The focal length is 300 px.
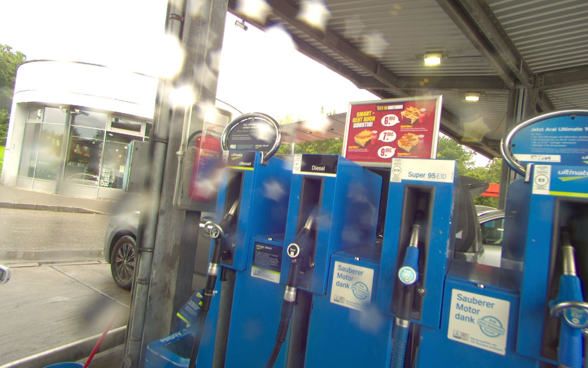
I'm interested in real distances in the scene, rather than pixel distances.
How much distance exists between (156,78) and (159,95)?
11 cm

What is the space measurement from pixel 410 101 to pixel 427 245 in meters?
1.20

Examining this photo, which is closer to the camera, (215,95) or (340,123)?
(340,123)

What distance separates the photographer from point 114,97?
12774 millimetres

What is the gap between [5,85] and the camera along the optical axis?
1274 inches

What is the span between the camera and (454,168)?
3.52 feet

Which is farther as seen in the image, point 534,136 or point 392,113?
point 534,136

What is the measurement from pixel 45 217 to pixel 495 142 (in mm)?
17139

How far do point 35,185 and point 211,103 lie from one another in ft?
50.9

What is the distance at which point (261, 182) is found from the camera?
4.49ft

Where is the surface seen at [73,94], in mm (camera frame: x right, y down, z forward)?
(-9227, -3905, 12588)

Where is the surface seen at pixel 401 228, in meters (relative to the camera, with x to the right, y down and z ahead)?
(0.78, 0.25, 2.23)

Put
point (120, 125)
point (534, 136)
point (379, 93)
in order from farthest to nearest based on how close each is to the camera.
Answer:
point (120, 125)
point (534, 136)
point (379, 93)

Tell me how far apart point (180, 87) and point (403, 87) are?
4.76ft

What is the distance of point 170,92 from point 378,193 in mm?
1489

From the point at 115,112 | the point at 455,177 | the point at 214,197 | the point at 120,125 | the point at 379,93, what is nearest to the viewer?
the point at 379,93

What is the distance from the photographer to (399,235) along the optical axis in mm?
2286

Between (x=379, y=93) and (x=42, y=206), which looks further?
(x=42, y=206)

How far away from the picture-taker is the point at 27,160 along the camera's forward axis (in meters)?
14.2

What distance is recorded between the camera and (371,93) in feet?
4.00

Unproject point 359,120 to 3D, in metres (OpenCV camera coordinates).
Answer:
(0.32, -0.34, 1.50)

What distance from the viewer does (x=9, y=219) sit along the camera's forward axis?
7256 mm

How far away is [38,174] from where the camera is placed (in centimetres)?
1337
